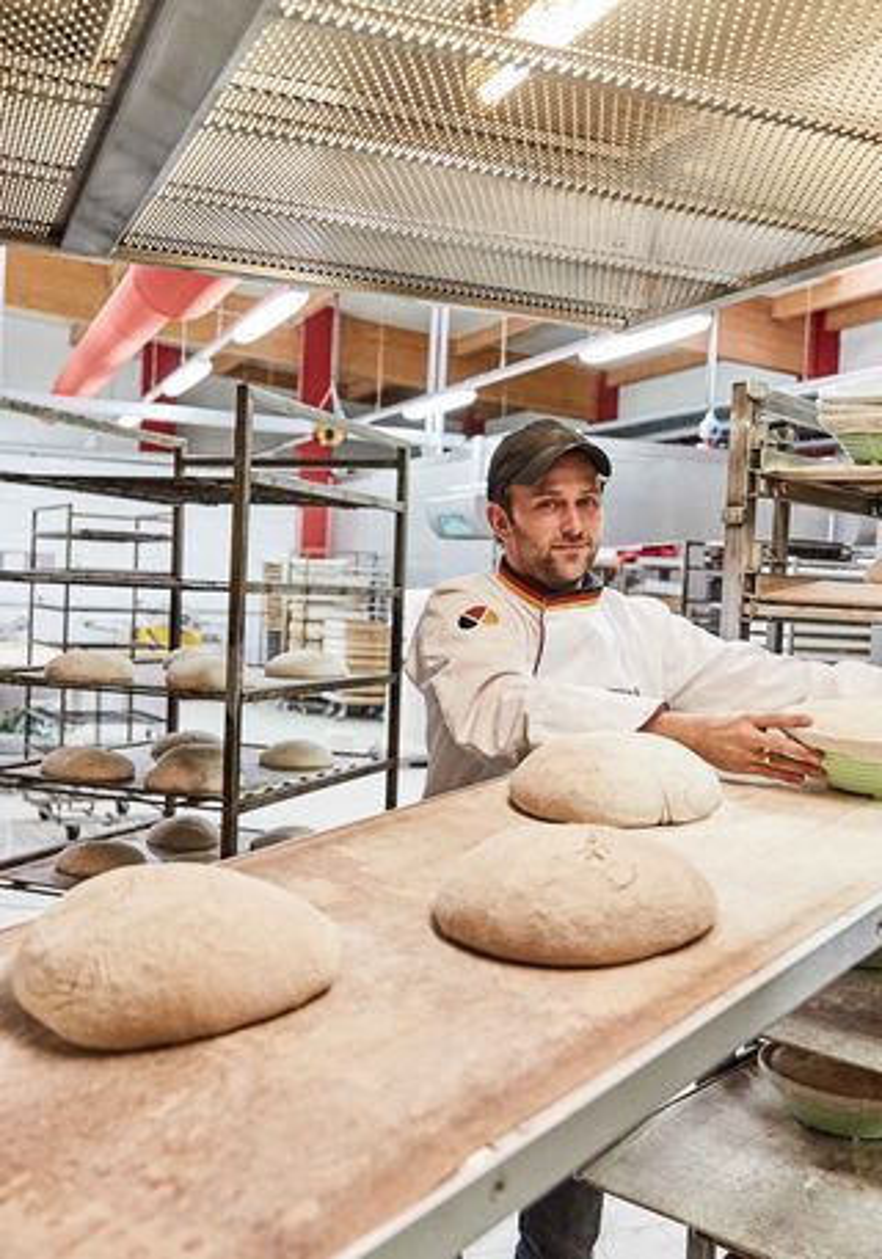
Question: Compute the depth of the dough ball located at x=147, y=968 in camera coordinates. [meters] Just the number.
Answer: 1.68

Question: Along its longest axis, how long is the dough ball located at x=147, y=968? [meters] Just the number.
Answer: 0.33

